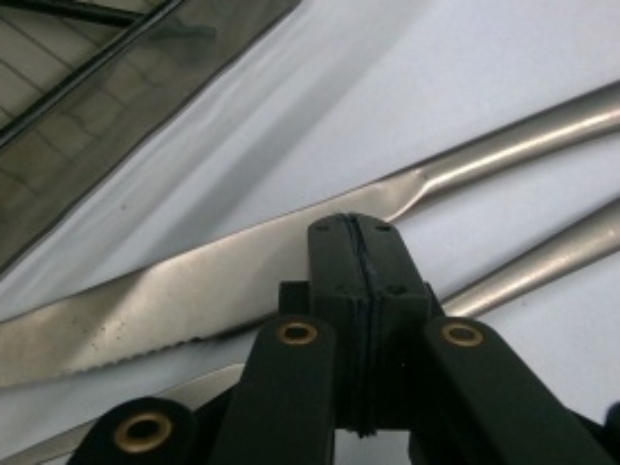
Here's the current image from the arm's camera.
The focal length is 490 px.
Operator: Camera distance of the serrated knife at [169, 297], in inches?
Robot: Looks like 4.3 inches.
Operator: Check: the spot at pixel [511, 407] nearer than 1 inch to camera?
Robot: No
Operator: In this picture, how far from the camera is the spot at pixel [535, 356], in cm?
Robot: It's about 10.8 centimetres away.
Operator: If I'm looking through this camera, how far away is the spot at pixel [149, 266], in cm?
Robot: The depth is 11.2 centimetres.
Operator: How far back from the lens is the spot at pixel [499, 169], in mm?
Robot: It's roughly 124 millimetres from the lens.
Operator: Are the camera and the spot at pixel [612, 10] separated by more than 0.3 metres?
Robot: No
